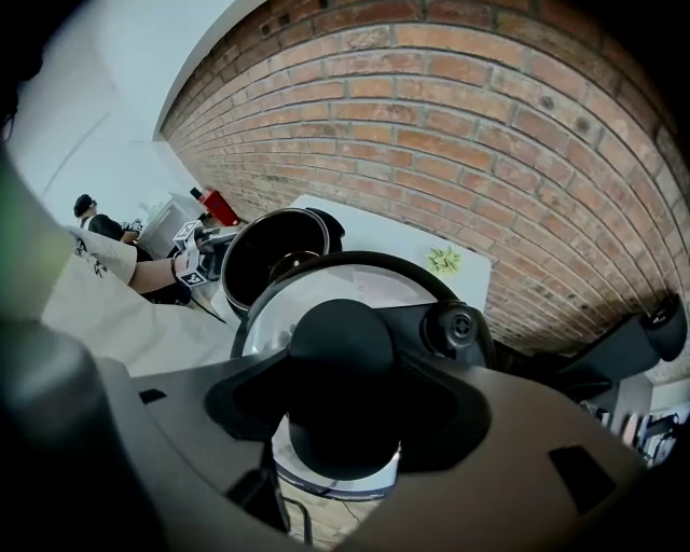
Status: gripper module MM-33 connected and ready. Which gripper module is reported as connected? The connected gripper module is MM-33.
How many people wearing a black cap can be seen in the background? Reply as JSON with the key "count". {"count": 1}
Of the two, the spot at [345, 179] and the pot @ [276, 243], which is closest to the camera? The pot @ [276, 243]
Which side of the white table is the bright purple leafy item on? The leafy item is green, not purple, and it's on the right side of the table.
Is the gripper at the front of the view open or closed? Closed on something round and black
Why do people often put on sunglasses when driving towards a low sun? They cut the glare so the driver can see the road more comfortably.
